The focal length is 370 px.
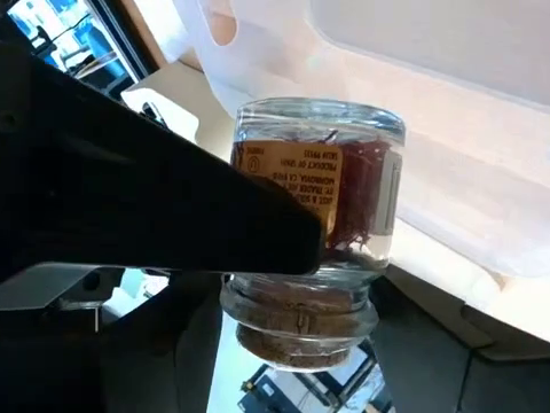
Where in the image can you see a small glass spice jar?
(321, 196)

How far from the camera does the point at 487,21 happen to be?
172 millimetres

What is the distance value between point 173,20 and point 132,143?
1.266 feet

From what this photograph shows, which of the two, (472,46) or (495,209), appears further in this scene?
(495,209)

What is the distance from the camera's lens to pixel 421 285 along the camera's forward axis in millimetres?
87

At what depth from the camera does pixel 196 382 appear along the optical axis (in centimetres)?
7.4

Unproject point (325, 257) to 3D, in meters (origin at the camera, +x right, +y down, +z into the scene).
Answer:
(0.011, 0.011, 0.080)

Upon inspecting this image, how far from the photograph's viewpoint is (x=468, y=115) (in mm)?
216

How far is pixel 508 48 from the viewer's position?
175 mm

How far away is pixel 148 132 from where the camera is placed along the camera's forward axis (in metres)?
0.078

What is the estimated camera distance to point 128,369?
0.043 m

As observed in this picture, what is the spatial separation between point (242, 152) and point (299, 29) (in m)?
0.216

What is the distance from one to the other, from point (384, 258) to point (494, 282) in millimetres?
278

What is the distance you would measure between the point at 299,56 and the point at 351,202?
0.240 m

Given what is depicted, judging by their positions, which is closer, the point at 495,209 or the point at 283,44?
the point at 495,209

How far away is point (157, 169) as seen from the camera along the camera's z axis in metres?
0.078

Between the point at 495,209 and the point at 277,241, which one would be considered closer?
the point at 277,241

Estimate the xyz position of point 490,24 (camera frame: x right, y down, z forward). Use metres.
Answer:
(0.096, -0.081, 0.173)
